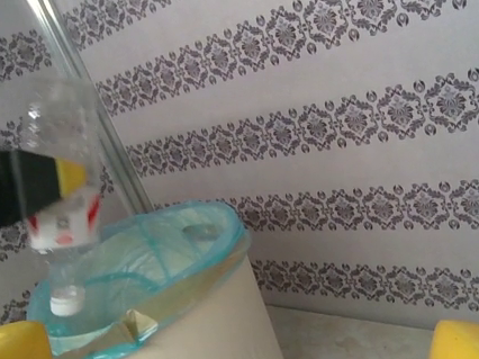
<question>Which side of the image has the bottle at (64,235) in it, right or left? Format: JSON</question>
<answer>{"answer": "left"}</answer>
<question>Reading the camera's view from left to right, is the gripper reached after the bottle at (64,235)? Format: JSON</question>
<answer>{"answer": "yes"}</answer>
